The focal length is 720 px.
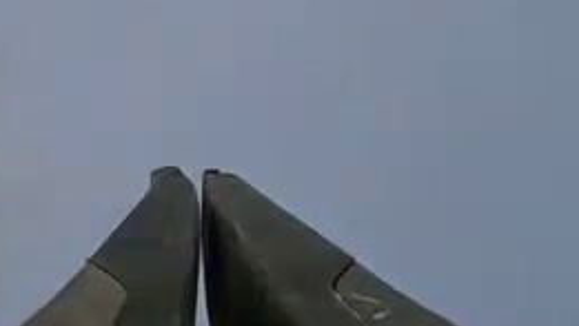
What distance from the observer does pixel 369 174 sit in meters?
0.26

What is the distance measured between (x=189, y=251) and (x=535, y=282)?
0.631ft

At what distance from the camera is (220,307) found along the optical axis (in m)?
0.09

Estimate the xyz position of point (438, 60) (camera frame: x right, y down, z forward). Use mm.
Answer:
(53, -38, 280)

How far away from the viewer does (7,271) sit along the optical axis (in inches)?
9.24

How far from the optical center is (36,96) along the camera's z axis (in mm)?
262

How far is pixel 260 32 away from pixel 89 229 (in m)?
0.10

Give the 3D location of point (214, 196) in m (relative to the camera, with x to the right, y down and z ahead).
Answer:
(-0.010, 0.004, 0.097)

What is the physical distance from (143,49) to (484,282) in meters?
0.14

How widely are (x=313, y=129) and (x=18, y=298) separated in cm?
11.8

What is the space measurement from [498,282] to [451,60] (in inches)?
3.19

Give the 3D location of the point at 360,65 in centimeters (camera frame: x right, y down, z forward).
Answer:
(2.5, -3.7, 27.7)

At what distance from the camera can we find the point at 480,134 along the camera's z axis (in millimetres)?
269

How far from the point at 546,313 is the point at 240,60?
0.423 feet

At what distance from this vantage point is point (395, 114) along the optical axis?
0.885 ft

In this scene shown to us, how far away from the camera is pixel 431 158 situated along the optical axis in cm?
26.4

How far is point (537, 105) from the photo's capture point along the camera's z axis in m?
0.28

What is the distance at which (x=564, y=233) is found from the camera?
0.842 feet
